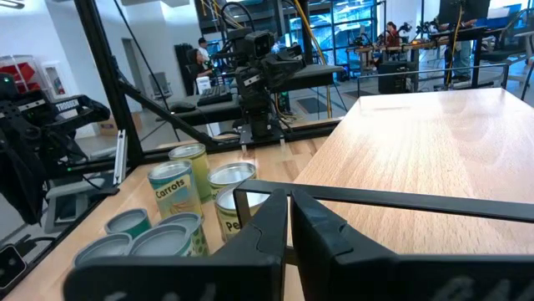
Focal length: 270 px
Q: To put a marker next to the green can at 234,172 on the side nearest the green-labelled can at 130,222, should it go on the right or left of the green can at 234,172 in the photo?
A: left
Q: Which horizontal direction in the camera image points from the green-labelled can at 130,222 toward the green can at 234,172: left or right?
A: right
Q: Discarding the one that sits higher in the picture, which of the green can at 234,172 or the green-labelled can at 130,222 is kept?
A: the green-labelled can
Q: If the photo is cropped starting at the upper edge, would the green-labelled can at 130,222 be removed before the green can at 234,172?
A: no
